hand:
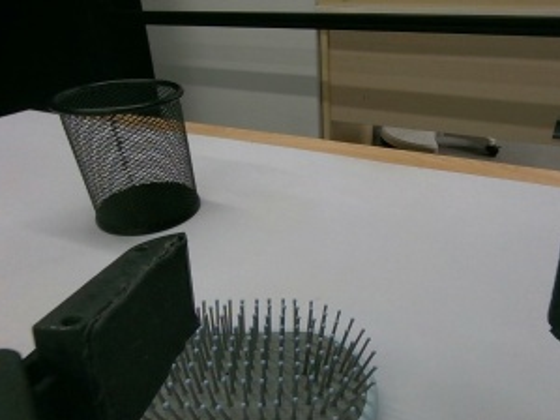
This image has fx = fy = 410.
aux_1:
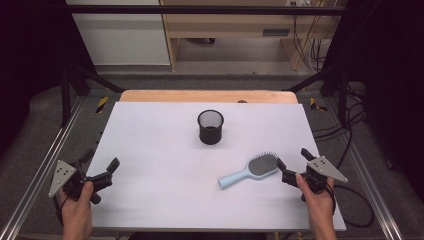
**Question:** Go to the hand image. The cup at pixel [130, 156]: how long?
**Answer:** Roughly 12.5 cm

